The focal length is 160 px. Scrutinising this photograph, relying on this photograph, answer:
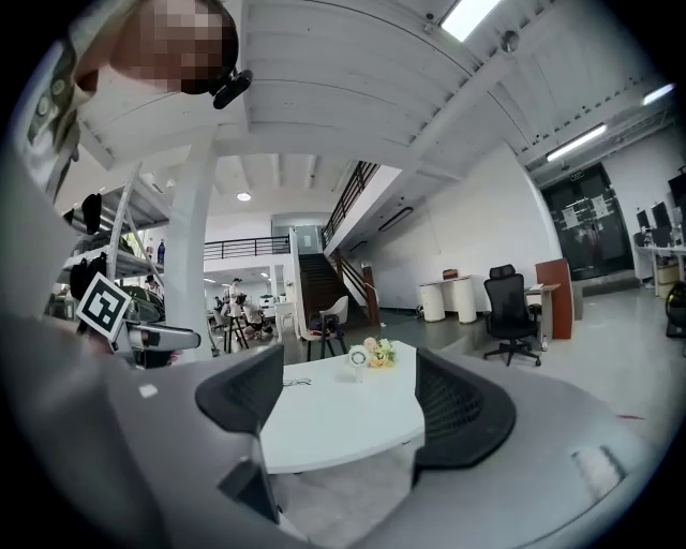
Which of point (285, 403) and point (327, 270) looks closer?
point (285, 403)

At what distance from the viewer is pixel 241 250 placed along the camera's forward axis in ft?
19.14

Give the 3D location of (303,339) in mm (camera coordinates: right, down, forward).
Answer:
(-847, 1344, 2917)

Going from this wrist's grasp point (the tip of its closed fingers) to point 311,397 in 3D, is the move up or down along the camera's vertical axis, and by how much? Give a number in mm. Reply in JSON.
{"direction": "down", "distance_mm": 382}

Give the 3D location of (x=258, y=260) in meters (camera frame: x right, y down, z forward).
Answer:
(-3.579, -0.398, 6.011)

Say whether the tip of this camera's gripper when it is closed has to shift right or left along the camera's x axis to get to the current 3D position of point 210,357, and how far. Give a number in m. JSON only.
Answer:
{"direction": "left", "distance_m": 1.072}

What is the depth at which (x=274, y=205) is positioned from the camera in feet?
21.23

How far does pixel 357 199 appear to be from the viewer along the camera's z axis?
3413 millimetres

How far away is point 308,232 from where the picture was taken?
7566 millimetres

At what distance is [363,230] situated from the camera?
15.319 ft

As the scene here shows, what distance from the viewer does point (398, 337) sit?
2366 millimetres

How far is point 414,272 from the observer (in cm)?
382.8

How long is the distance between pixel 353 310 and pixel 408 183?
3.04 metres

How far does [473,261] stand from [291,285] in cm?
351.3

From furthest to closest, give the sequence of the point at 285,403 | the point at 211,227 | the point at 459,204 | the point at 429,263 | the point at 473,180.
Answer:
the point at 211,227
the point at 429,263
the point at 459,204
the point at 473,180
the point at 285,403

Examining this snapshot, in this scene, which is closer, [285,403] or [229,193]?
[285,403]

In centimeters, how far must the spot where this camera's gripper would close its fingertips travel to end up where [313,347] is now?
260.7

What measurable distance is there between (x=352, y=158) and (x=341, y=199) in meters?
3.14

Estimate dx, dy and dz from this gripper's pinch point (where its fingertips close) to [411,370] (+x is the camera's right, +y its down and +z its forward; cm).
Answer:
(25.7, 34.4, 44.5)

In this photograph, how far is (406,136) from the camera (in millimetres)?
1656

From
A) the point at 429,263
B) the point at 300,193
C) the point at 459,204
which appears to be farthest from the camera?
the point at 300,193

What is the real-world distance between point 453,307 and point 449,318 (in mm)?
291

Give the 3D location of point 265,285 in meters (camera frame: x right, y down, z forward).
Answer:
(-3.547, 0.684, 6.481)

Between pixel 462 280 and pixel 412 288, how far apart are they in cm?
168.9

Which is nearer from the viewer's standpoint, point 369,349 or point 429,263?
point 369,349

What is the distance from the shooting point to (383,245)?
4918mm

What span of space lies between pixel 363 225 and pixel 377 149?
2.73 m
